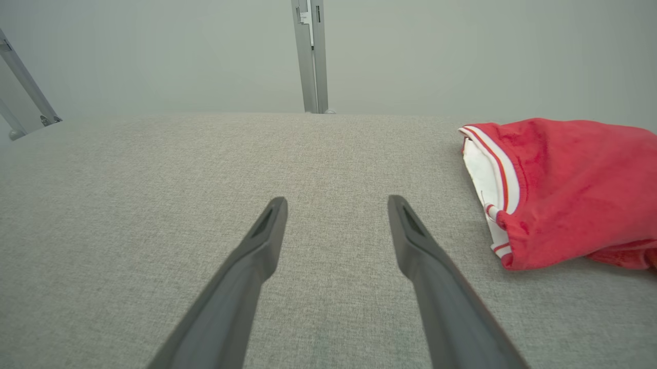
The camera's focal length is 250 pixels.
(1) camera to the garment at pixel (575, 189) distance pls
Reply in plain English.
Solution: From the lens, the garment at pixel (575, 189) is about 16.9 cm away.
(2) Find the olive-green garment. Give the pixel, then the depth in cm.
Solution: I can't find the olive-green garment in this picture.
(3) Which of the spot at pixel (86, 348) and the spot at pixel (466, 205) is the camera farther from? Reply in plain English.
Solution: Comparing the spot at pixel (86, 348) with the spot at pixel (466, 205), the object at greater depth is the spot at pixel (466, 205).
